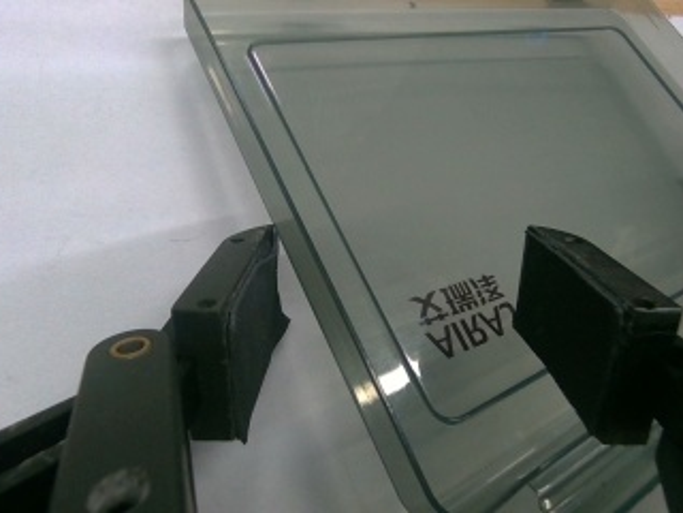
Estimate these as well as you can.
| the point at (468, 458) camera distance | 9.7 centimeters |
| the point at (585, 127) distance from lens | 18.5 centimeters |
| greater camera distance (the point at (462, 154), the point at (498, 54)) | The point at (498, 54) |
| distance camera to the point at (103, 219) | 10.3 centimeters |
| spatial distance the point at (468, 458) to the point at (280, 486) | 4.0 centimeters |
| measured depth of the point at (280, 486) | 9.4 centimeters |
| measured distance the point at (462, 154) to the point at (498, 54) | 6.4 centimeters |
